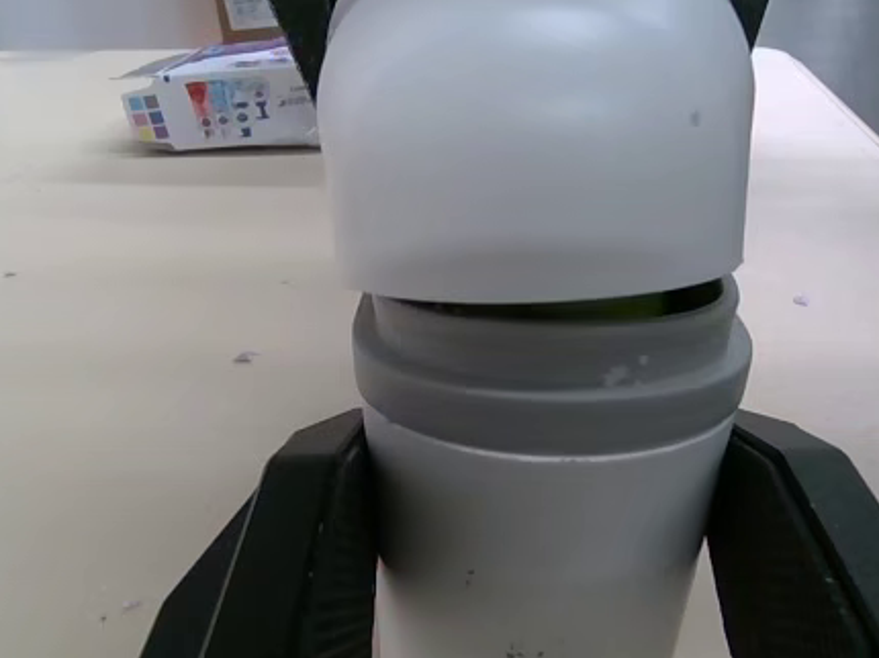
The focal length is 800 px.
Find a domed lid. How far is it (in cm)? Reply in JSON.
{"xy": [536, 101], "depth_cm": 6.6}
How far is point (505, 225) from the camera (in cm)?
6.8
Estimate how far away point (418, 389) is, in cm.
7.6
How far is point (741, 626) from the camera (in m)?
0.087
